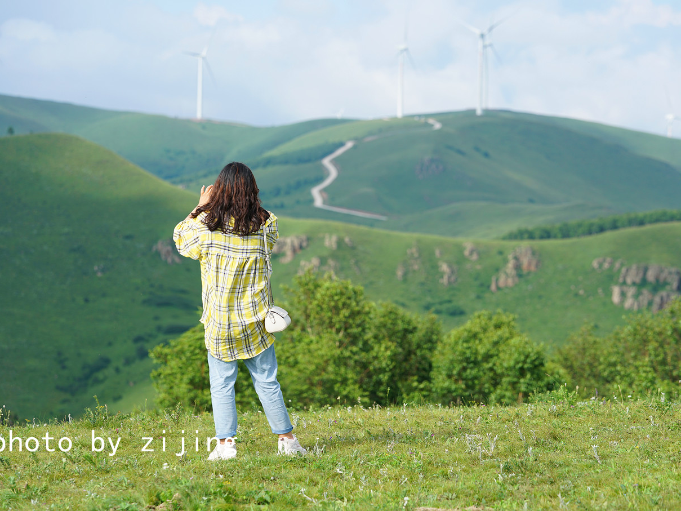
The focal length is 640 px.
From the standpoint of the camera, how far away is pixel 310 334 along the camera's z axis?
57726 millimetres

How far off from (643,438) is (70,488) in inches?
273

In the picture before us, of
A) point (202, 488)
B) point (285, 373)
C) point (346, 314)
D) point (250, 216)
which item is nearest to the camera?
point (202, 488)

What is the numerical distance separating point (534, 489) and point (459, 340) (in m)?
54.7

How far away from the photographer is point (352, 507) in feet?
19.2

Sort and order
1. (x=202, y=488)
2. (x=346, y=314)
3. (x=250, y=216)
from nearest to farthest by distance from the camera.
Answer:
1. (x=202, y=488)
2. (x=250, y=216)
3. (x=346, y=314)

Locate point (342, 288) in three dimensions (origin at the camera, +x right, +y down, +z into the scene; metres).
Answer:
(0.20, 3.06, 58.94)

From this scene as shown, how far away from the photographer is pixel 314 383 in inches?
2036

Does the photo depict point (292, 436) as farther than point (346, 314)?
No

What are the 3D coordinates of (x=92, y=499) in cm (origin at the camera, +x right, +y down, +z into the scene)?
(-228, 225, 593)

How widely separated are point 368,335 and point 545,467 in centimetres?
5051

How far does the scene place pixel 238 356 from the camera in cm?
761

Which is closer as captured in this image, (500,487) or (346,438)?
(500,487)

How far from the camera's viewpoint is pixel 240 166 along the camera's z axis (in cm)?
768

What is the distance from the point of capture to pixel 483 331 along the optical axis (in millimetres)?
65692

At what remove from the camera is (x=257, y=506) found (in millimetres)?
5932

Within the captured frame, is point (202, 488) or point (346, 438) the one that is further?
point (346, 438)

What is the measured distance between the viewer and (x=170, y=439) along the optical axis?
916 centimetres

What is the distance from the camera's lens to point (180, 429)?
9.85 meters

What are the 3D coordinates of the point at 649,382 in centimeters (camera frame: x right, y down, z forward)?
(2427, 1000, 4998)

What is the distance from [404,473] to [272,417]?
185 cm

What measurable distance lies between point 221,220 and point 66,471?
3353mm

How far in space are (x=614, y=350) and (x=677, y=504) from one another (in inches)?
2695
